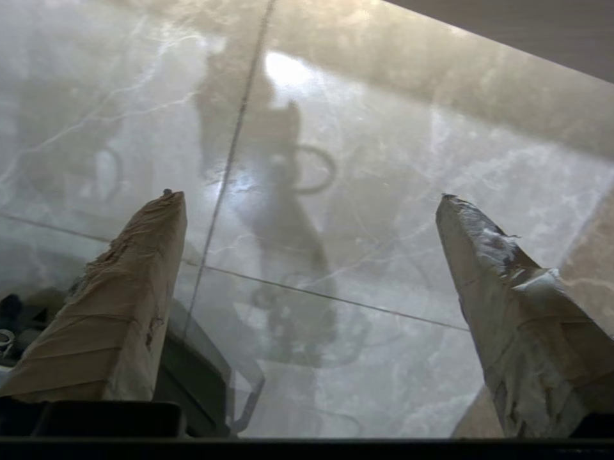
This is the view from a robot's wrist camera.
From this vantage point, how far off is the surface at x=201, y=183? Give it in inches. Just the number. Answer: 23.3
How far is the surface at x=380, y=44 from where the picture was taken? Give it in inches. Just the number. Answer: 21.1
I want to know how far the surface at x=380, y=44 is from the surface at x=16, y=287. Give it in inches. Just the number. Answer: 25.3
How far from the surface at x=1, y=337 is the surface at x=324, y=64? Give it in inches. Just the number. Answer: 20.0
Depth reading at the surface at x=324, y=64? Give it in inches. Just the number. Answer: 21.3
please estimate depth for the surface at x=13, y=22
Give it in inches. Just the number. Answer: 18.7
Looking at this photo, what's the depth of the surface at x=1, y=337? Give it in inches. Just the number. Answer: 17.4
please estimate depth for the surface at x=16, y=287
Give it in inches. Just the number. Answer: 24.1
